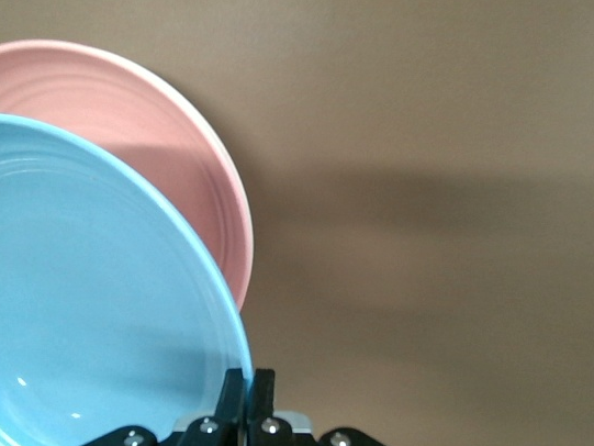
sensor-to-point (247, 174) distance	24 centimetres
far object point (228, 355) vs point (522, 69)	Point (522, 69)
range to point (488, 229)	24 centimetres
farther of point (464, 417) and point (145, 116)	Point (464, 417)
